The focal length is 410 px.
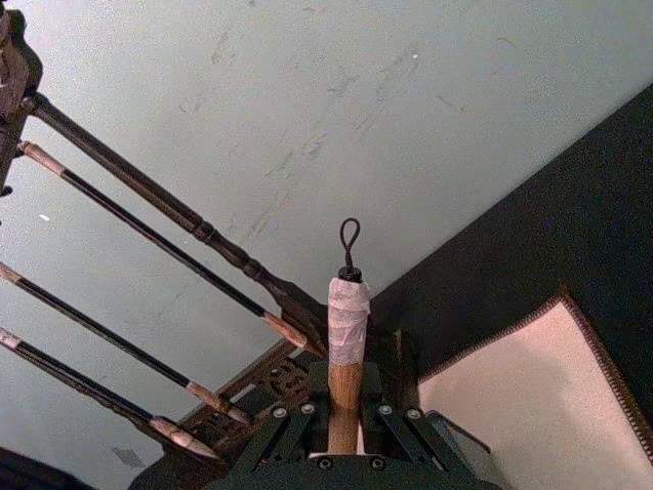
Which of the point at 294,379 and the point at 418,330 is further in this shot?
the point at 418,330

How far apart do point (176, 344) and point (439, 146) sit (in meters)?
0.455

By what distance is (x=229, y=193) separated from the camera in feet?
1.420

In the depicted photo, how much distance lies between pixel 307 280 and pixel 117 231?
0.236 meters

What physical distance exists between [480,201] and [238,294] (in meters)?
0.255

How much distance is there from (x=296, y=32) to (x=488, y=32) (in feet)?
0.507

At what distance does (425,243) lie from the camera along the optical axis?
0.431 m

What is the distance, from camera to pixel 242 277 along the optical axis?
49.5cm

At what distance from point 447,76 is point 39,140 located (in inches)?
16.50

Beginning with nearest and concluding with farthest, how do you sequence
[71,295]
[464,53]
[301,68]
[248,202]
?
1. [464,53]
2. [301,68]
3. [248,202]
4. [71,295]

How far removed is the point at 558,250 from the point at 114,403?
0.401 metres

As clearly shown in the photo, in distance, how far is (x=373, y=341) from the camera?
318 mm

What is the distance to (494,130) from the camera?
35.8cm

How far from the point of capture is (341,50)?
1.115ft

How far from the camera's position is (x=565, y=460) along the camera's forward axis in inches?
7.78

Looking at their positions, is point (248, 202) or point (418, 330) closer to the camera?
point (418, 330)

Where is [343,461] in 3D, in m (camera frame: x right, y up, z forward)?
(0.005, -0.058, 0.107)

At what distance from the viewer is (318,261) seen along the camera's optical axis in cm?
46.6

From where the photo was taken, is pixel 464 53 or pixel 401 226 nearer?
pixel 464 53

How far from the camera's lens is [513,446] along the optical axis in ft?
0.735

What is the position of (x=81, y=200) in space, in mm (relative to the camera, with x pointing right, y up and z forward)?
(-284, 52, 464)

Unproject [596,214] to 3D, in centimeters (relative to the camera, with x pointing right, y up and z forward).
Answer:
(18.9, 2.1, 28.2)

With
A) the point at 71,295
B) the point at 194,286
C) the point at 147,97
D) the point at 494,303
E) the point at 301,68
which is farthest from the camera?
the point at 71,295
